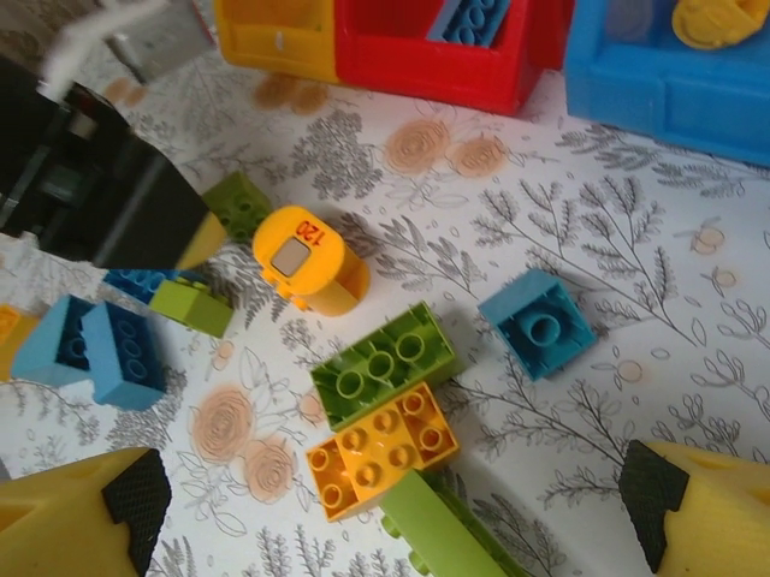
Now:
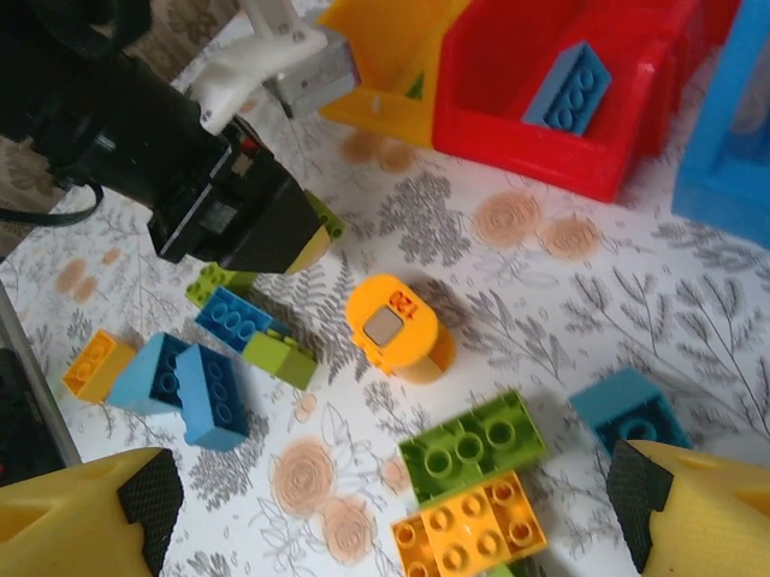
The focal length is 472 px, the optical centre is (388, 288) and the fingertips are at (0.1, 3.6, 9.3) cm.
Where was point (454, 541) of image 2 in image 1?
[368, 459]
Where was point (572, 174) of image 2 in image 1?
[472, 88]
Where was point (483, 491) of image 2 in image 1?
[394, 405]
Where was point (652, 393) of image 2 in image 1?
[552, 285]
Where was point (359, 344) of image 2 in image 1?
[270, 281]
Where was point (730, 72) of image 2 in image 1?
out of view
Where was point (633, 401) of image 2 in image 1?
[534, 295]
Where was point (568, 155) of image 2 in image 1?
[467, 68]
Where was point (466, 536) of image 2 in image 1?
[379, 452]
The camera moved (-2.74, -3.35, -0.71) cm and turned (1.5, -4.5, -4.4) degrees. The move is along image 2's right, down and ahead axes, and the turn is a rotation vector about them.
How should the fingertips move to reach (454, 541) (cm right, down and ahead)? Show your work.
Same point in image 1: (368, 459)
Lens distortion: small
With the camera's turn undone = (368, 459) rotated by (-1.5, 4.5, 4.4) degrees = (391, 472)
Parallax in y = 472 - 541 = -69 px
Pixels from centre = 472 - 288 = 184 px
Depth = (focal length * move down - pixels from centre * move ahead) / parallax = (472 * (-3.35) - 184 * (-0.71)) / (-69) = (-1581.2 - (-130.64)) / (-69) = -1450.56 / (-69) = 21.0 cm
Right of the camera: about 3.0 cm
Down from the camera: about 11.4 cm
Offset = (right, down, depth) - fingertips = (3.0, 11.4, 21.0) - (0.1, 3.6, 9.3) = (2.9, 7.8, 11.7) cm
Would the fingertips close on that exact spot? no
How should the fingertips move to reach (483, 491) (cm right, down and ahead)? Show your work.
Same point in image 1: (394, 405)
Lens distortion: small
With the camera's turn undone = (394, 405) rotated by (-1.5, 4.5, 4.4) degrees = (422, 420)
Parallax in y = 420 - 491 = -71 px
Pixels from centre = 420 - 288 = 132 px
Depth = (focal length * move down - pixels from centre * move ahead) / parallax = (472 * (-3.35) - 132 * (-0.71)) / (-71) = (-1581.2 - (-93.72)) / (-71) = -1487.48 / (-71) = 21.0 cm
Right of the camera = (x - centre x) * depth / focal length = (483 - 388) * 21.0 / 472 = 4.2 cm
Down from the camera = (y - centre y) * depth / focal length = (491 - 288) * 21.0 / 472 = 9.0 cm
Offset = (right, down, depth) - fingertips = (4.2, 9.0, 21.0) - (0.1, 3.6, 9.3) = (4.1, 5.4, 11.7) cm
Would the fingertips close on that exact spot? no
